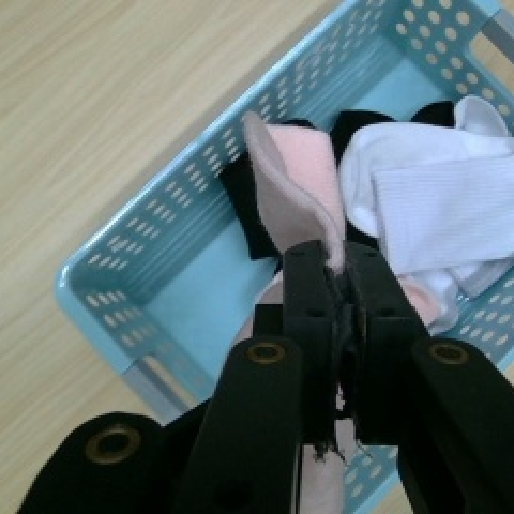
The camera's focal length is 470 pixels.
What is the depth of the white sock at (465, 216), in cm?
31.5
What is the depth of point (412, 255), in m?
0.315
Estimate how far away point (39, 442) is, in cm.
32.4
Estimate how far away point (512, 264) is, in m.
0.329
